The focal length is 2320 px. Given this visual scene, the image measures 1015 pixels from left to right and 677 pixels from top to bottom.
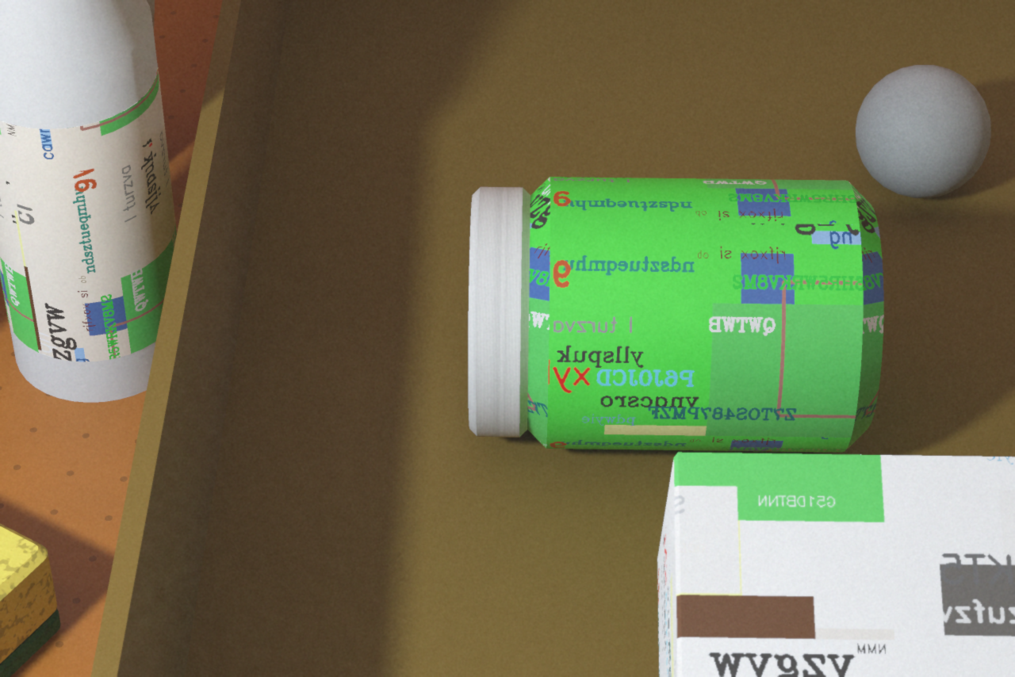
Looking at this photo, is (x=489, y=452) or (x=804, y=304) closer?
(x=804, y=304)

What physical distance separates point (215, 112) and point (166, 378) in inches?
4.11

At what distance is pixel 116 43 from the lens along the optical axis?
22.44 inches

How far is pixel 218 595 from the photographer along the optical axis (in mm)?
578

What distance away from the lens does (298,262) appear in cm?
67.7

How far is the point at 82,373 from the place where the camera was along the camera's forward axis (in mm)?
629

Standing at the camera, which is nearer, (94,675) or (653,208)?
(94,675)

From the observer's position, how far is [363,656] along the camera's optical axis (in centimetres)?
56.4

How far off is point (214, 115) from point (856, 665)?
25.7cm

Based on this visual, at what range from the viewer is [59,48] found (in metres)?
0.563

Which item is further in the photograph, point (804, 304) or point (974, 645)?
point (804, 304)

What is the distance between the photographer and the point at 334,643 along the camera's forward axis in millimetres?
567

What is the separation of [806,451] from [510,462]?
78 millimetres

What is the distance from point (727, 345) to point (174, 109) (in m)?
0.244

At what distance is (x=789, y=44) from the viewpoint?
0.763m

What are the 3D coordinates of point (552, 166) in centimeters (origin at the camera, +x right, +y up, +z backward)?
(1.4, 5.3, -71.3)

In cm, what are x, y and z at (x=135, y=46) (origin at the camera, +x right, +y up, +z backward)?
(-9.2, 7.2, -57.5)
